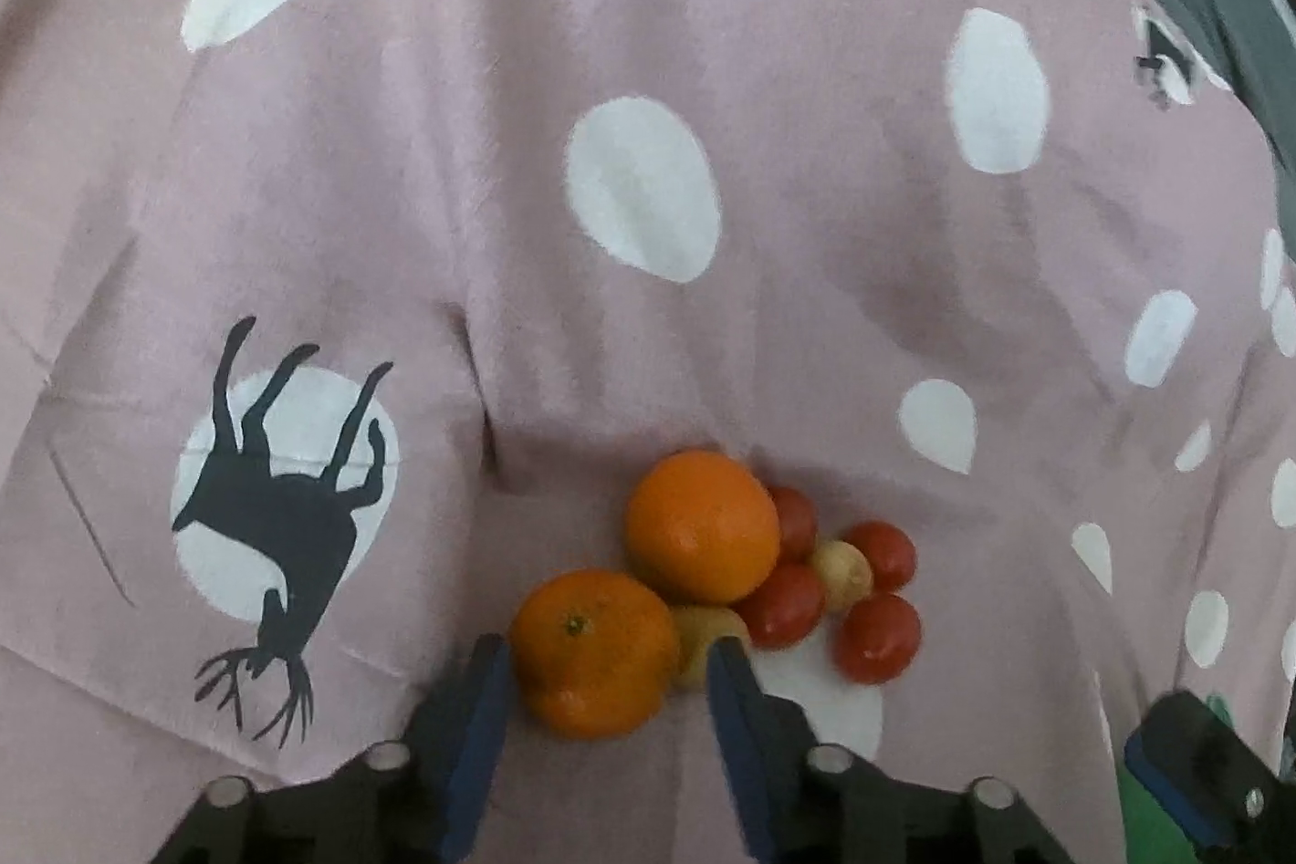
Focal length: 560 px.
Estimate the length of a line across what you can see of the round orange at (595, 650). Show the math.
True size: about 4.0 cm
Endpoints: (576, 571), (617, 735)
Size in pixels = sqrt((617 - 576)^2 + (735 - 571)^2) = 169 px
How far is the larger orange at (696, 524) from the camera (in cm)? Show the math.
True size: about 4.3 cm
Endpoints: (647, 475), (758, 586)
Size in pixels = sqrt((758 - 647)^2 + (586 - 475)^2) = 157 px
Distance from the camera = focal length * true size / size in pixels = 560 * 4.3 / 157 = 15.3 cm
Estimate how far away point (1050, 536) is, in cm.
28.6
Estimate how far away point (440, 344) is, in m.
0.139
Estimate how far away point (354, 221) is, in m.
0.129
